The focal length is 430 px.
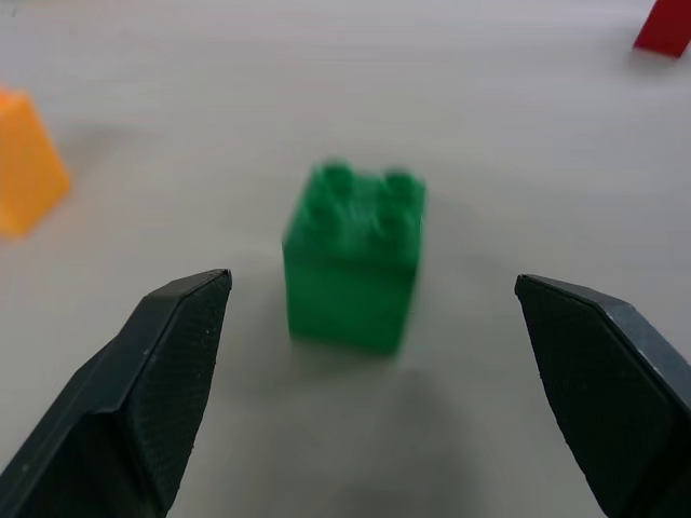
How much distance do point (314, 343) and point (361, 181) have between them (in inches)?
1.87

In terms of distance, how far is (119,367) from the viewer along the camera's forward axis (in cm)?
6.0

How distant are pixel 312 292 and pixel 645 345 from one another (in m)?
0.072

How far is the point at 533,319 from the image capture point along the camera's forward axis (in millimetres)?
94

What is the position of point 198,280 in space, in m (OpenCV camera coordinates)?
(-0.030, 0.004, 0.087)

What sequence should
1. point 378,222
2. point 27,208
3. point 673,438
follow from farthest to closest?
point 27,208 > point 378,222 > point 673,438

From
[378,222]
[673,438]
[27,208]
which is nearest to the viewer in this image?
[673,438]

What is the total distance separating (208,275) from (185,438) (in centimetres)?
3.3

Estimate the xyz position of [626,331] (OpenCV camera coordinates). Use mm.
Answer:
(45, 11, 67)

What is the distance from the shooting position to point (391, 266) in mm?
101

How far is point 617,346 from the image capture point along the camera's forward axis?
2.60 inches

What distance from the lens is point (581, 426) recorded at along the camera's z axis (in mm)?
73

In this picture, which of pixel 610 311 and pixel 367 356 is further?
pixel 367 356

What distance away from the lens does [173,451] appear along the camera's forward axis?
0.067 m

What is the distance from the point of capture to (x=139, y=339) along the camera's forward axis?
6.4 cm

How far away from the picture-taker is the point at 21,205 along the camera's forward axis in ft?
0.485

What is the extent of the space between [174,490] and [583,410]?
7.0 cm

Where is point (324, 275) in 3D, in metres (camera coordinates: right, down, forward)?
(-0.005, 0.004, 0.107)

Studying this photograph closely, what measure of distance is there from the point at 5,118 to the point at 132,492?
136 mm

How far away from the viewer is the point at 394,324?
112mm

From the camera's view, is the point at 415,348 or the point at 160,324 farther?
the point at 415,348

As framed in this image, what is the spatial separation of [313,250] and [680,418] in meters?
0.074

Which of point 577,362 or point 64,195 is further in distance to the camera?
point 64,195
